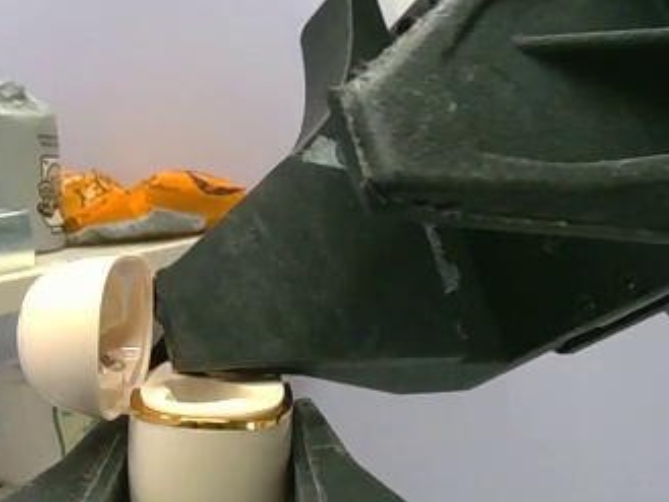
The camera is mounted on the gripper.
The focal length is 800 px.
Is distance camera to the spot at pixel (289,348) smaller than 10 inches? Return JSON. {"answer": true}
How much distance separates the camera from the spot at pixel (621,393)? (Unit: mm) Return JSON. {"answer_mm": 719}
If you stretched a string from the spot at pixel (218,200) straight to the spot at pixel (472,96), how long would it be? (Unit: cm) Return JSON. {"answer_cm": 57.7}
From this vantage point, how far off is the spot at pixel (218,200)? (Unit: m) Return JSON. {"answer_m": 0.663}
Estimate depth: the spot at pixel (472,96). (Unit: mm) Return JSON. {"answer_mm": 97}
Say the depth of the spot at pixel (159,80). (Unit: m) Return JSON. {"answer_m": 0.800}
